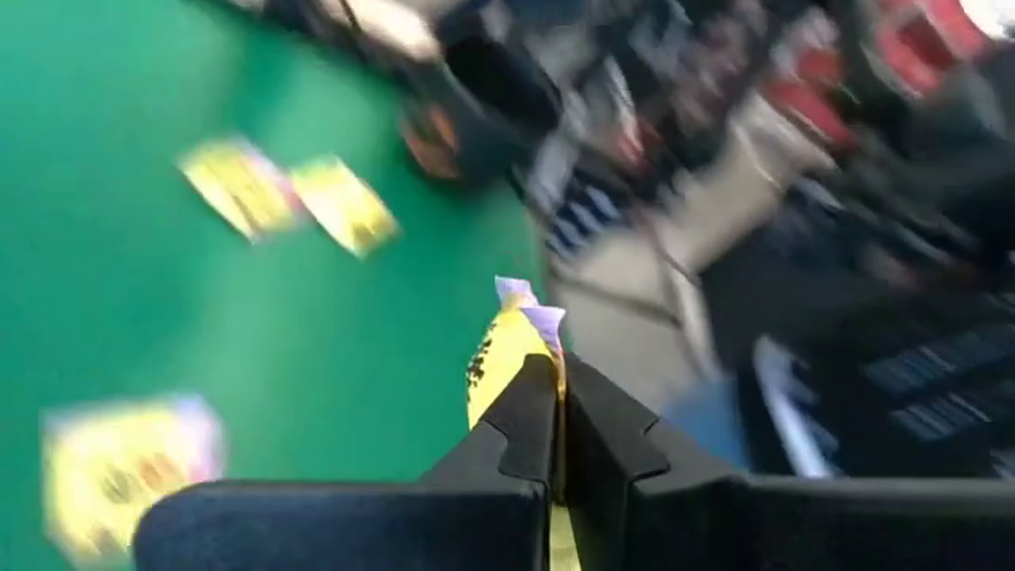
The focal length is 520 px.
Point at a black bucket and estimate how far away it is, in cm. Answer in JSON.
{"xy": [484, 135], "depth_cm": 50.4}
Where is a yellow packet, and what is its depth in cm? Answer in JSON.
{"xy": [343, 203], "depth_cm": 51.1}
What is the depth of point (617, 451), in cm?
6.5
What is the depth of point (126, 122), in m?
0.430
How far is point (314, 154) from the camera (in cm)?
52.7
